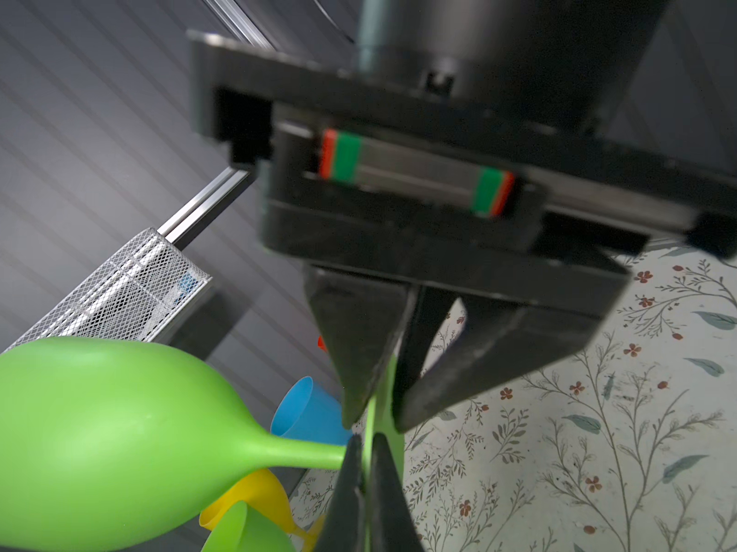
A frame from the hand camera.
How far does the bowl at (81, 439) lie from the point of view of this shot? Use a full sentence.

The bowl at (81, 439) has a depth from the camera of 4.3in.

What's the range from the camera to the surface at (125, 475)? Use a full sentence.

From the lens, the surface at (125, 475) is about 4.3in away.

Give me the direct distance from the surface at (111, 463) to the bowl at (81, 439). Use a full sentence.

The distance separating the surface at (111, 463) and the bowl at (81, 439) is roughly 0.5in.

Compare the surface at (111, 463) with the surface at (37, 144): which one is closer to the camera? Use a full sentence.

The surface at (111, 463) and the surface at (37, 144) differ in depth, and the closer of them is the surface at (111, 463).

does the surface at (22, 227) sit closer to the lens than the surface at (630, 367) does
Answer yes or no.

no

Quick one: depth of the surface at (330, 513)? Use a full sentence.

The surface at (330, 513) is at a depth of 2.6in.

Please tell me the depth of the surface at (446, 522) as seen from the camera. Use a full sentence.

In camera coordinates, the surface at (446, 522) has a depth of 13.2in.

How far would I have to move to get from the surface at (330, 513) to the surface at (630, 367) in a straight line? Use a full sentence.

The 3D distance between the surface at (330, 513) and the surface at (630, 367) comes to 14.1in.

